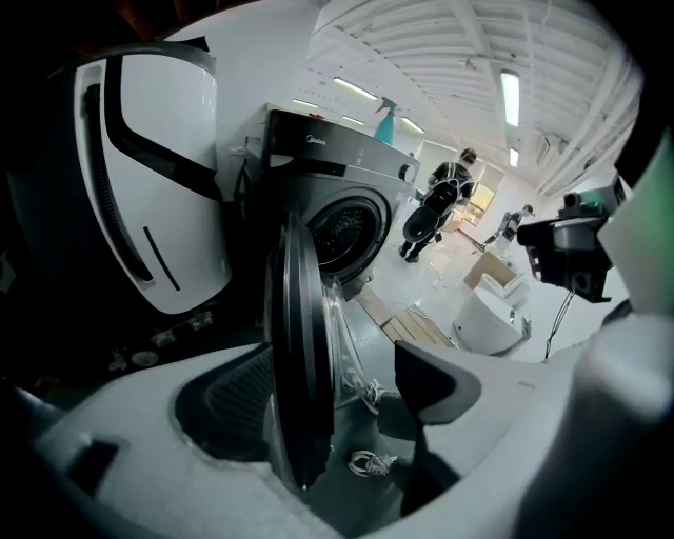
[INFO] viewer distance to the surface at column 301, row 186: 0.36 meters
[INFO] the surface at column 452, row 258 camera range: 2.88 meters
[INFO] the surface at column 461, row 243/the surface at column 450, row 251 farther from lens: the surface at column 461, row 243
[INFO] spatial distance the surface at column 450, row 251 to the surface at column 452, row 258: 0.38 meters
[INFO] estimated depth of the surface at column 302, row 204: 0.40 meters
